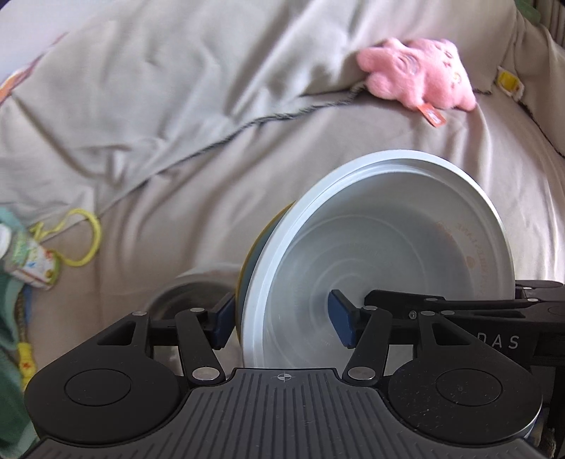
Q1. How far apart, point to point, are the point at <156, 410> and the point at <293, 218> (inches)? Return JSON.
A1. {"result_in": 3.2}

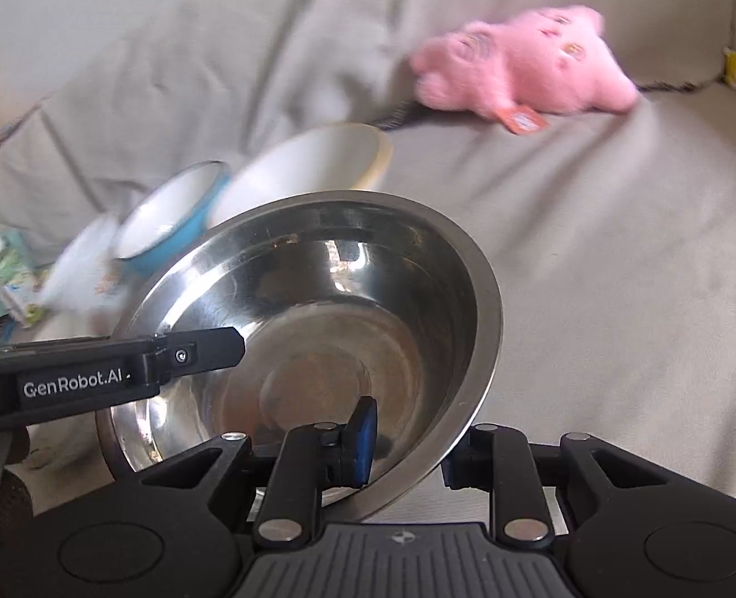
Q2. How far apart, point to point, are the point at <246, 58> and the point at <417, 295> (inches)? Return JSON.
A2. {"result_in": 17.5}

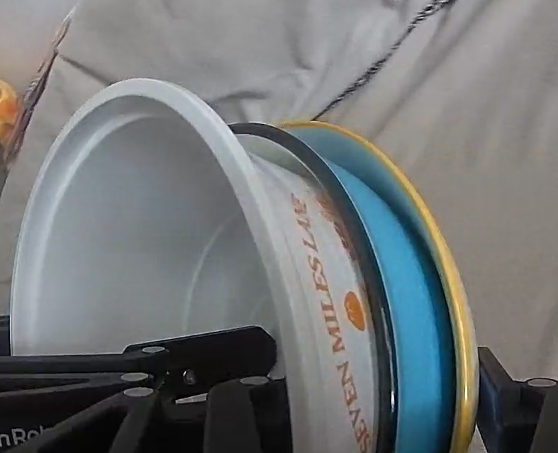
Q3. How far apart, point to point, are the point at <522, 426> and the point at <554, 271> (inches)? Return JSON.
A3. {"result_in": 7.0}

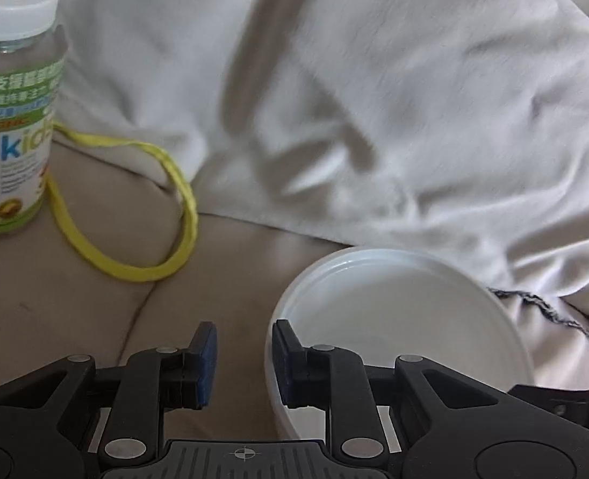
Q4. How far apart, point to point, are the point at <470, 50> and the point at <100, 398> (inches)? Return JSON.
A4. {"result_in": 12.6}

